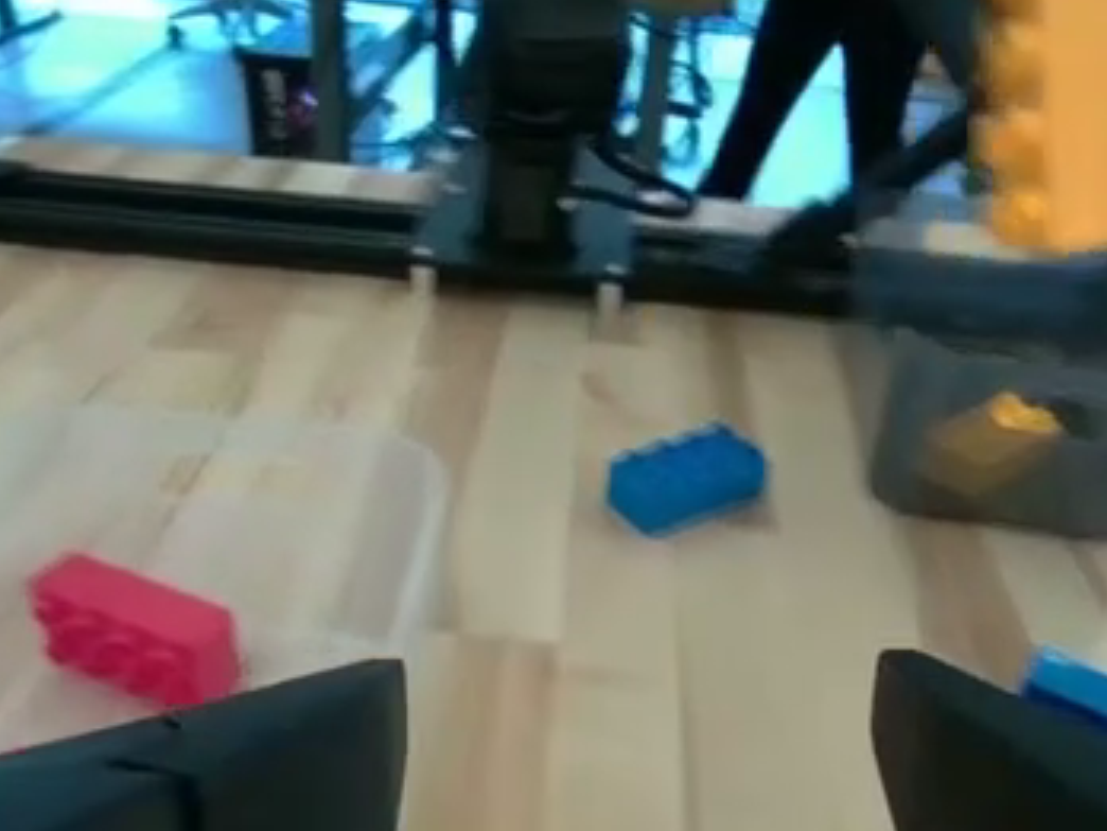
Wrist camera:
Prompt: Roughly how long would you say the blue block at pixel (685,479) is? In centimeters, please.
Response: 6.8 cm

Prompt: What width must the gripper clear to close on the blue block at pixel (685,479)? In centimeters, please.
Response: 3.6 cm

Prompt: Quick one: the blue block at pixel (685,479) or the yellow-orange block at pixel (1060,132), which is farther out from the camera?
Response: The blue block

